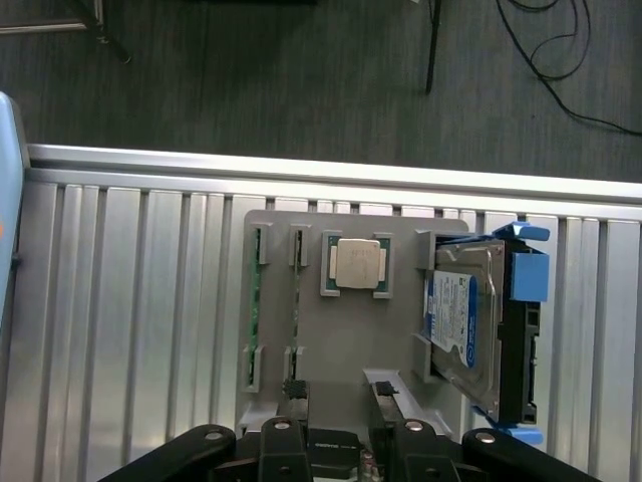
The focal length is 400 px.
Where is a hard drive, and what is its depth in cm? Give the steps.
Position in the image: (483, 305)
Edges: (481, 411), (489, 239)
Size in the image = √((489 − 481)² + (411 − 239)²) = 172 px
Physical size ≈ 10.2 cm
Depth = focal length × physical size ÷ size in the image = 400 × 10.2 ÷ 172 = 23.7 cm
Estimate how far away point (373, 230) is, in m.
0.366
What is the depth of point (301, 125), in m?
1.216
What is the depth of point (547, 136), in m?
1.240
